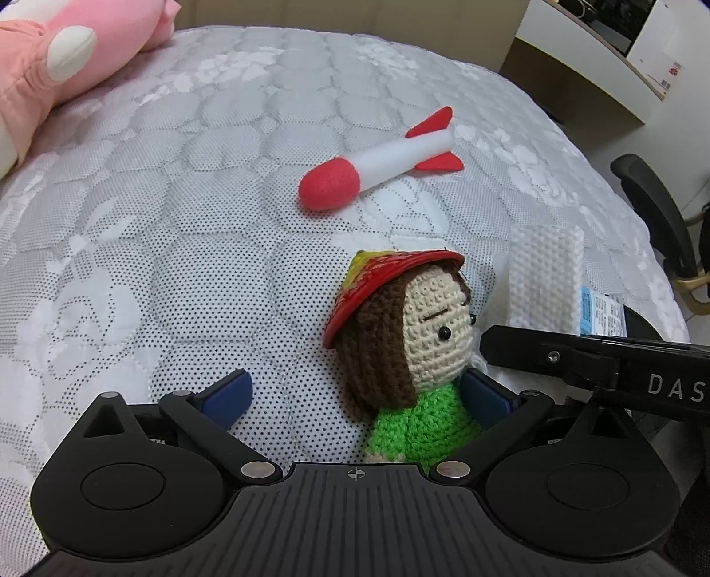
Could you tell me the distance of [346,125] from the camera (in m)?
0.286

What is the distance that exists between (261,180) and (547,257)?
18.9 centimetres

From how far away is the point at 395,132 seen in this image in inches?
11.79

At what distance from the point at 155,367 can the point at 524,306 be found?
0.573 ft

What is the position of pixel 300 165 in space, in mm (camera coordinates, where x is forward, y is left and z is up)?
(239, 42, 99)

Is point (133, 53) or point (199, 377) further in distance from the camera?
point (133, 53)

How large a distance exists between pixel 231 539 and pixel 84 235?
8.38 inches

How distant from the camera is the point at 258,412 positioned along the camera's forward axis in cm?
14.2

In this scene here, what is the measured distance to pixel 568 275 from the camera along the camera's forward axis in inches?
4.80

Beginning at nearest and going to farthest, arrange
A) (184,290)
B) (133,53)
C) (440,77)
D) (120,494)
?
(120,494)
(184,290)
(133,53)
(440,77)

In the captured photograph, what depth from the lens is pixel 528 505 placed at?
4.4 cm

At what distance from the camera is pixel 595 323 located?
156 mm

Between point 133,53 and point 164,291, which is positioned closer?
point 164,291

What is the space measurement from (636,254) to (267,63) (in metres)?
0.534

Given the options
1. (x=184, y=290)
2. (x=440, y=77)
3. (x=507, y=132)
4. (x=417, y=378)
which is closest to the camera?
(x=417, y=378)

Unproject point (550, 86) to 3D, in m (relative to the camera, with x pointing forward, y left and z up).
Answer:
(1.175, -0.955, 1.018)

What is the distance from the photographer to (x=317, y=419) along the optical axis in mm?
148

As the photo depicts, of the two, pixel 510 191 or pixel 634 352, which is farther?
pixel 510 191

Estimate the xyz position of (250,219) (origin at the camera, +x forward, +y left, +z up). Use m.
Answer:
(0.200, 0.066, 0.047)

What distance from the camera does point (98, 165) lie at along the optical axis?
19.3 centimetres

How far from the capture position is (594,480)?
0.147ft

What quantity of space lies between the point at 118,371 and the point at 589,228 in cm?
43.4

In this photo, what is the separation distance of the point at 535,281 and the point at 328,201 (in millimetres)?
127
